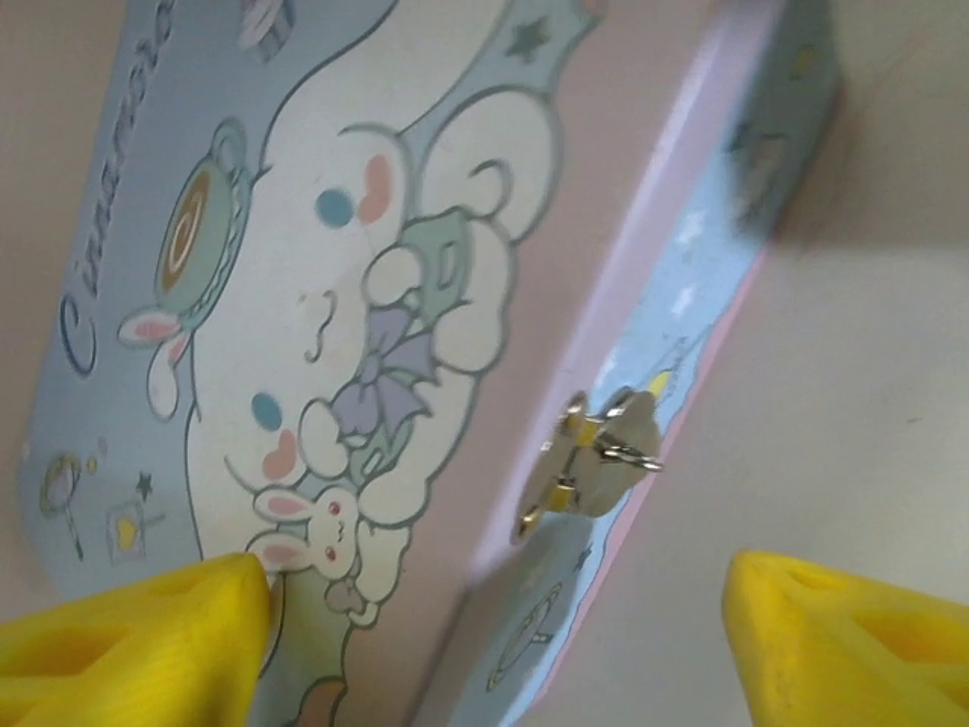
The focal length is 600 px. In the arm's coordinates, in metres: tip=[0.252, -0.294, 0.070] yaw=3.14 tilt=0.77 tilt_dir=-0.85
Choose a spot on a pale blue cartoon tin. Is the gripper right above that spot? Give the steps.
Pale blue cartoon tin: pixel (303, 303)
Where the gripper would land: (495, 584)
Offset right in the picture: about -0.023 m
Offset up in the picture: about 0.045 m
Picture right, in the arm's axes = (cos(yaw), sin(yaw)) = (cos(3.14), sin(3.14)) = (-1.000, 0.002)
Picture up, in the arm's axes = (-sin(yaw), cos(yaw)) = (-0.002, -1.000)
Move = offset right * picture right + offset up * picture up = -0.023 * (-1.000, 0.002) + 0.045 * (-0.002, -1.000) = (0.023, -0.045) m
Target = tip + move = (0.252, -0.294) + (0.023, -0.045) = (0.275, -0.339) m
Length of the move = sqrt(0.023^2 + (-0.045)^2) = 0.051 m
Lined up (within 0.02 m)? 0.051 >= 0.02, so no
